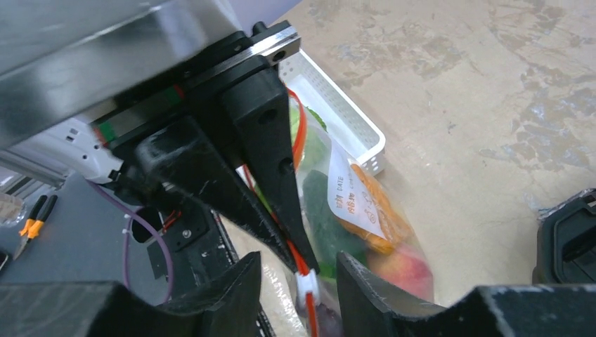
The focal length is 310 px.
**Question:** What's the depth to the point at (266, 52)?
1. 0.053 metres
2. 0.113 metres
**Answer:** 2. 0.113 metres

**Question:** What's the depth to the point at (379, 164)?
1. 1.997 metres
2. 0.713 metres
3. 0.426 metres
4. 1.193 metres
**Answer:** 3. 0.426 metres

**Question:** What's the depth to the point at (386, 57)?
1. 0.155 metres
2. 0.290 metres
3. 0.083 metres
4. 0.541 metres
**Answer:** 4. 0.541 metres

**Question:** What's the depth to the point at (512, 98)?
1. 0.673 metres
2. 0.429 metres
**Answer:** 2. 0.429 metres

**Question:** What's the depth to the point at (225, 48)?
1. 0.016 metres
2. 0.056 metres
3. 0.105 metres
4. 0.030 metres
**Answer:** 3. 0.105 metres

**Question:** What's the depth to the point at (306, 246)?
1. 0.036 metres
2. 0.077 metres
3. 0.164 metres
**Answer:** 3. 0.164 metres

